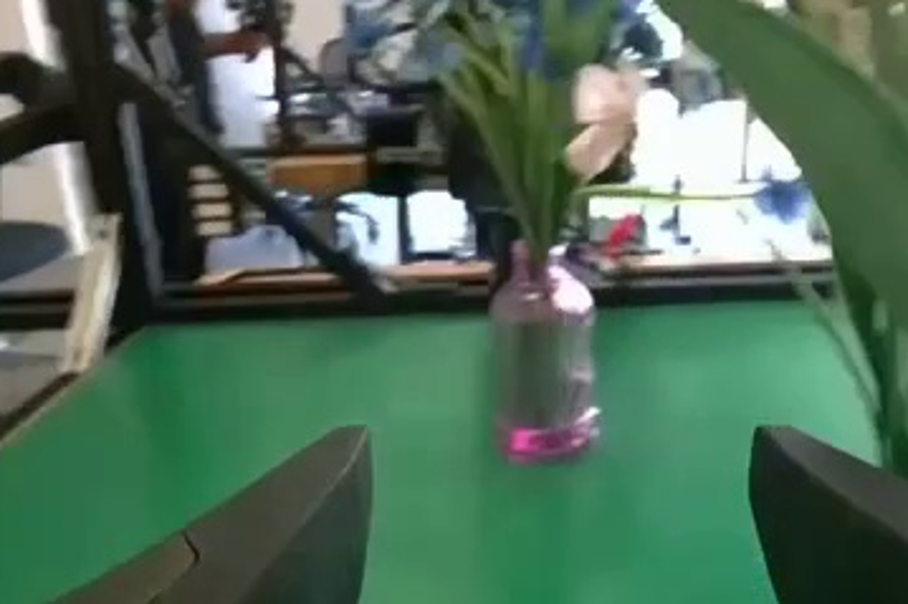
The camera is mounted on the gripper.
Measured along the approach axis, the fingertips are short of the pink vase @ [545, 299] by 355 millimeters.
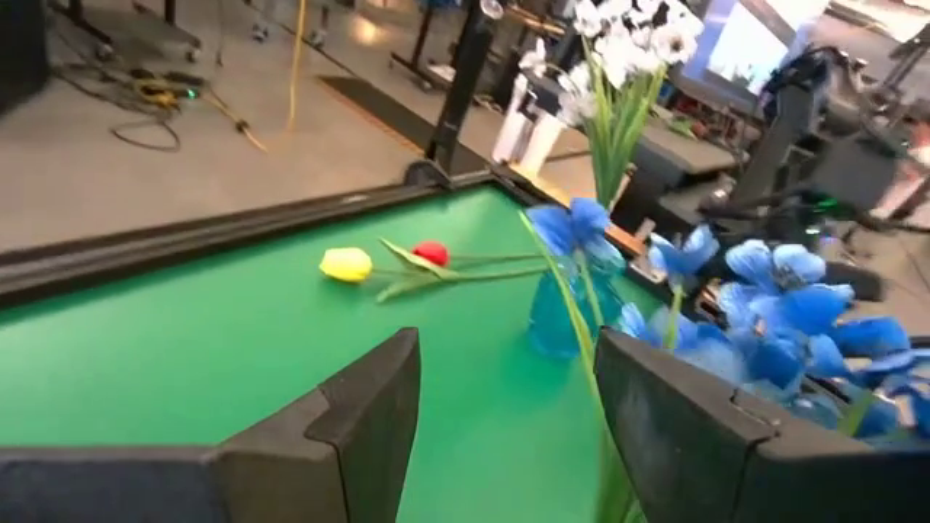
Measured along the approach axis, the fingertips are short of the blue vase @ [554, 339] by 347 millimeters.
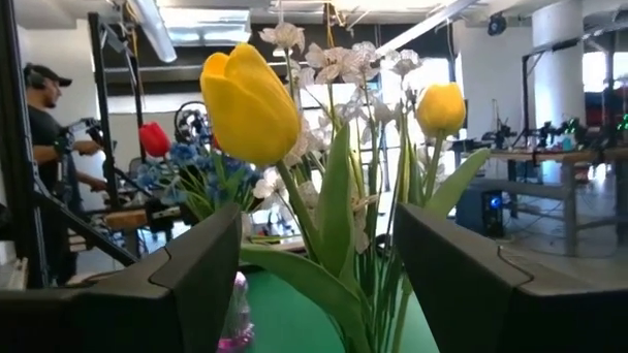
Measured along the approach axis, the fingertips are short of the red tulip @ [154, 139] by 338 millimeters.
